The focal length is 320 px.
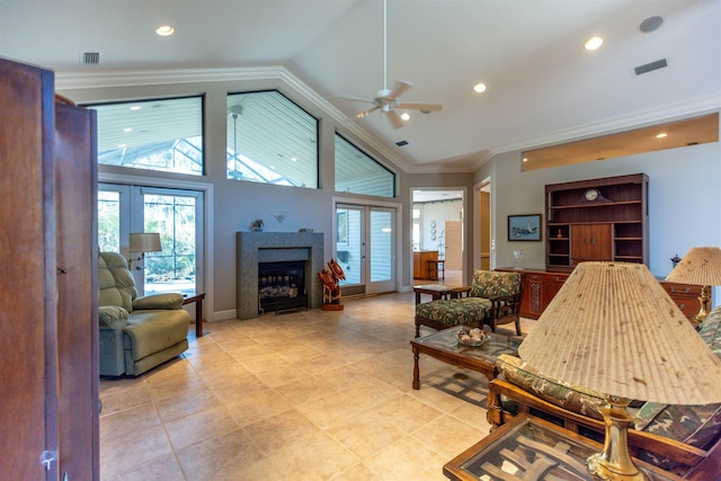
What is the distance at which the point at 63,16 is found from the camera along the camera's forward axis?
2.88 metres

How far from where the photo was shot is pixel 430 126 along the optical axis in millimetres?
6164

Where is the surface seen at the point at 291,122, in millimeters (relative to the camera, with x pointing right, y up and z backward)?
(-1350, 2305, -6301)

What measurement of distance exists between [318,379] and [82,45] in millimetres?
4192

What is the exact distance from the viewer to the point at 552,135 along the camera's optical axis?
5.40m

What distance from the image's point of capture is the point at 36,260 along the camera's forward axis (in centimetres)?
78

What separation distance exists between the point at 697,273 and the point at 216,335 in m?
4.93

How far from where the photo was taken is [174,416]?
241 cm

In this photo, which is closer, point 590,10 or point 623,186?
point 590,10

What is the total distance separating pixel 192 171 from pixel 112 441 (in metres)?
3.91

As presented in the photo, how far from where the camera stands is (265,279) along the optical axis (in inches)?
228

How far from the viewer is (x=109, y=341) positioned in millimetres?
2941

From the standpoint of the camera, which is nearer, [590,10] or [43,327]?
[43,327]

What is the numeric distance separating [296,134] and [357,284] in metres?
3.42

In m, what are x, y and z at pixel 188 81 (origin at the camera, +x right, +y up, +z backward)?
(-2.60, 2.40, -4.89)

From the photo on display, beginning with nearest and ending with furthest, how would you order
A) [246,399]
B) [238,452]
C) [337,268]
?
[238,452], [246,399], [337,268]

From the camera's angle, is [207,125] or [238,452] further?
[207,125]

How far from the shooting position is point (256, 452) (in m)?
2.00

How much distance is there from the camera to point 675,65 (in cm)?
387

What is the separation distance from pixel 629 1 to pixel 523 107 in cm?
180

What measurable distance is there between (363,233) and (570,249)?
155 inches

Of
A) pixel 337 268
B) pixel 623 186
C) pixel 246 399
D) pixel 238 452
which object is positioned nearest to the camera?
pixel 238 452

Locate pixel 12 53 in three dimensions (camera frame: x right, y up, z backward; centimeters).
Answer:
(-333, 179, -310)
